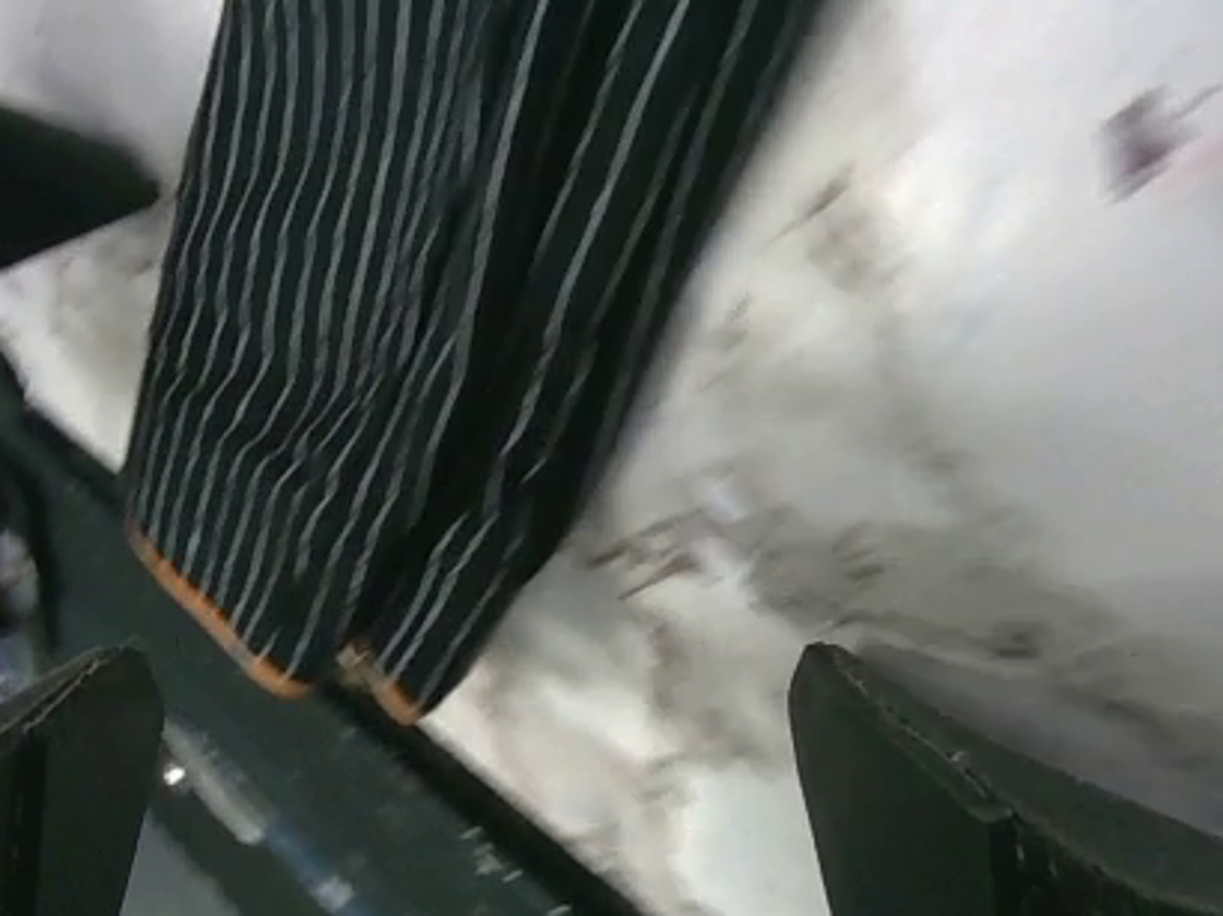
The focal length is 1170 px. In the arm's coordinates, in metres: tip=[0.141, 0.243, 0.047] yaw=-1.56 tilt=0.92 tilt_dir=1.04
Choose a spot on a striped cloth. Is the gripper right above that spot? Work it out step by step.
Striped cloth: at (514, 28)
Going straight down, the gripper lands at: (666, 581)
Offset right in the image ≈ -0.009 m
Offset up in the image ≈ 0.075 m
Image right, in the arm's axes = (cos(yaw), sin(yaw)) = (cos(-1.56), sin(-1.56)) = (0.011, -1.000)
Image up, in the arm's axes = (-sin(yaw), cos(yaw)) = (1.000, 0.011)
Move = offset right × image right + offset up × image up = -0.009 × (0.011, -1.000) + 0.075 × (1.000, 0.011) = (0.075, 0.010) m
Goal = tip + move = (0.141, 0.243) + (0.075, 0.010) = (0.216, 0.253) m
Distance to move = √(0.075² + 0.010²) = 0.076 m
Lined up (within 0.02 m)? 0.076 ≥ 0.02, so no
